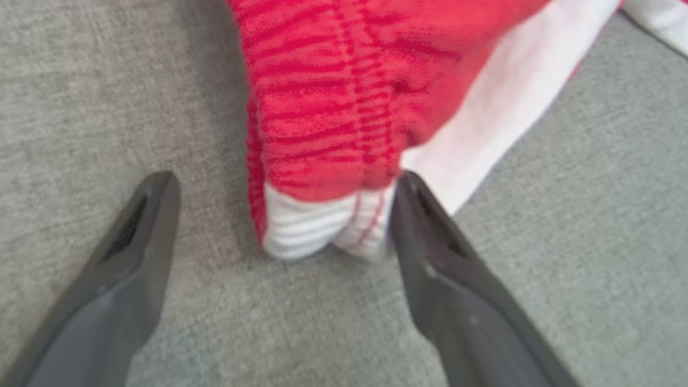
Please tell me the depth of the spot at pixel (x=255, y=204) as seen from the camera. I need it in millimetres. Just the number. 89
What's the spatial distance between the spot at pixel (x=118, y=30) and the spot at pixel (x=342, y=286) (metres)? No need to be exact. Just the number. 0.06
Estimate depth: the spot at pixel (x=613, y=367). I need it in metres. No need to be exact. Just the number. 0.13
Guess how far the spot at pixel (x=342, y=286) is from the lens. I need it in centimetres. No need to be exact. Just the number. 10
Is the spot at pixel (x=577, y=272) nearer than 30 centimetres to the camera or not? yes
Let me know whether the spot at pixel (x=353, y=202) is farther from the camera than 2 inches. yes
